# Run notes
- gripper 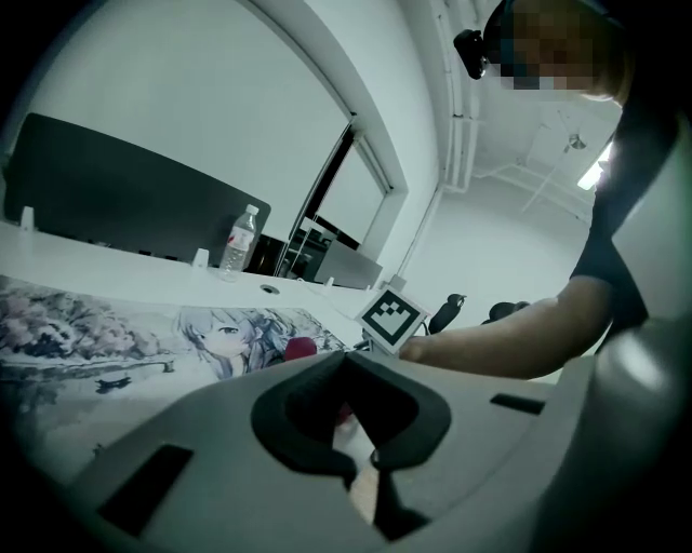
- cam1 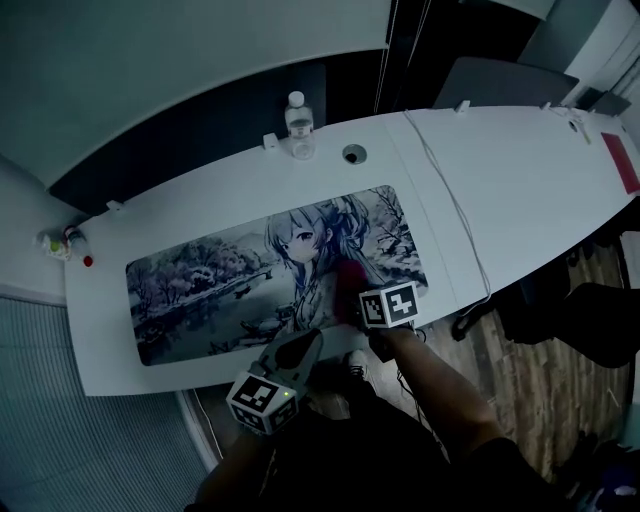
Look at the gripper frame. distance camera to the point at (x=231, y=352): 22 centimetres
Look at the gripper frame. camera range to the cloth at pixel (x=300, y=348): 24 centimetres
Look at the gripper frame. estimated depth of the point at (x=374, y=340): 18 centimetres
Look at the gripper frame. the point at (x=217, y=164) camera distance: 43 centimetres
